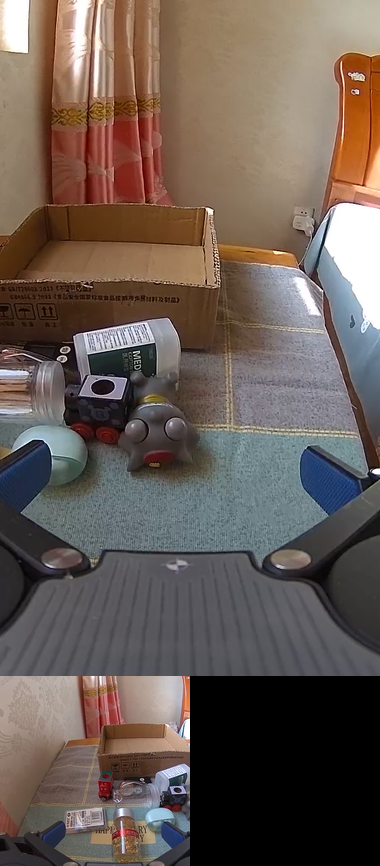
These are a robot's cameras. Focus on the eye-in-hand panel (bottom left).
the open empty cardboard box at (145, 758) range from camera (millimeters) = 348
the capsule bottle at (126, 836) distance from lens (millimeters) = 222
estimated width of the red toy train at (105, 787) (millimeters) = 33
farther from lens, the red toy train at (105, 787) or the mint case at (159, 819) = red toy train
